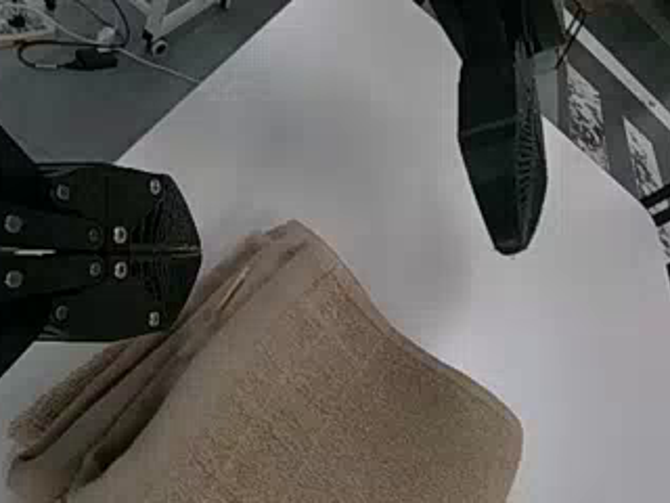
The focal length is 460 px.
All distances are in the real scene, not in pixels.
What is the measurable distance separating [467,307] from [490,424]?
11.2 centimetres

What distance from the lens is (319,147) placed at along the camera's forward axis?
0.355 m

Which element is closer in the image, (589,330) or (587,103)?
(589,330)

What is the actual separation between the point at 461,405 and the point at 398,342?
5.2 centimetres

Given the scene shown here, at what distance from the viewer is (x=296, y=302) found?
0.261 meters

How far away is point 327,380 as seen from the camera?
251 millimetres

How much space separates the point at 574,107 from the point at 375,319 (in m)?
3.613

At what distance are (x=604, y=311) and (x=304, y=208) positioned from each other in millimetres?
359

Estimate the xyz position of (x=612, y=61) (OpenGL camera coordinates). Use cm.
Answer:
(283.6, 193.8, -449.1)

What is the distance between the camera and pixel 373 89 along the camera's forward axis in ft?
1.430

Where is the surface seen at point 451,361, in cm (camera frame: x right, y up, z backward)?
(8.4, -7.9, -32.4)

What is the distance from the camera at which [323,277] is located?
0.907ft

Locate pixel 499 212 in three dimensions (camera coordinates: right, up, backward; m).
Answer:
(0.076, 0.018, -0.206)

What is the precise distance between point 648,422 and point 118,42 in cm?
152.0

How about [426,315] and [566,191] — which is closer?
[426,315]

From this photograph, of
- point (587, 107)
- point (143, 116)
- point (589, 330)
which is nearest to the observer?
point (589, 330)

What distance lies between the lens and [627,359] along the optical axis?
453 millimetres

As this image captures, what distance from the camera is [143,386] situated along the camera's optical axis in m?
0.214

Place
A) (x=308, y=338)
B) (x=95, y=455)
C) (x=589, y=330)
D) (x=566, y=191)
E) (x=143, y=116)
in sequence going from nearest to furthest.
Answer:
(x=95, y=455), (x=308, y=338), (x=589, y=330), (x=566, y=191), (x=143, y=116)

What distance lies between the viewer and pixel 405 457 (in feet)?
0.816

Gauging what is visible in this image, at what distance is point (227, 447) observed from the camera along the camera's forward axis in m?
0.212

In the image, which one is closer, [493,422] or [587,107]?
[493,422]

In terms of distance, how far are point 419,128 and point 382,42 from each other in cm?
11.7
